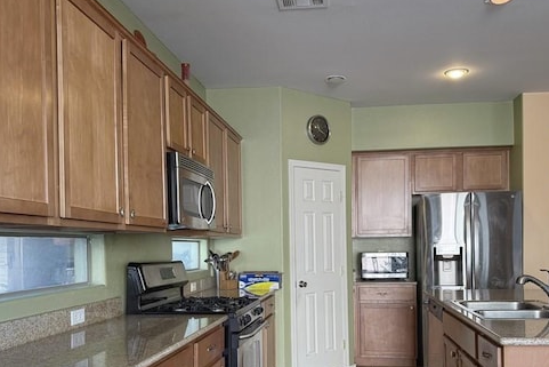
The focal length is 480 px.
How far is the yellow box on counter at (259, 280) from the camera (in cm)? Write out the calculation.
Edge pixels: (238, 284), (282, 283)
Actual size ≈ 37.6 cm
Size in the image = √((282 − 238)² + (284 − 283)²) = 44 px
Distance = focal length × actual size / size in the image = 480 × 37.6 / 44 = 410.2 cm
